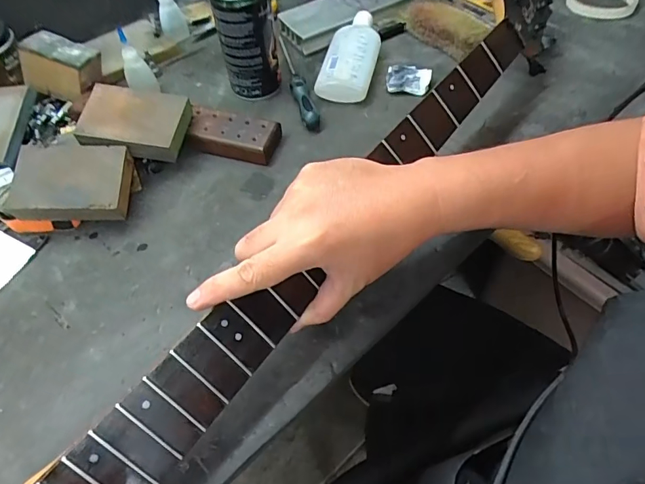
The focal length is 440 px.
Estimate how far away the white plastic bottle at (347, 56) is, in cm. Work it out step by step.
Edge pixels: (369, 12), (335, 102)
Actual size parallel to the image plane ~ 12.0 cm
Size in pixels = sqrt((369 - 335)**2 + (102 - 12)**2) = 96 px
Distance = focal length * actual size / size in pixels = 440 * 12.0 / 96 = 55.0 cm
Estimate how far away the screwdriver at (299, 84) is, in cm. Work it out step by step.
Edge pixels: (278, 39), (318, 131)
Actual size parallel to the image plane ~ 12.6 cm
Size in pixels = sqrt((318 - 278)**2 + (131 - 39)**2) = 100 px
Distance = focal length * actual size / size in pixels = 440 * 12.6 / 100 = 55.4 cm
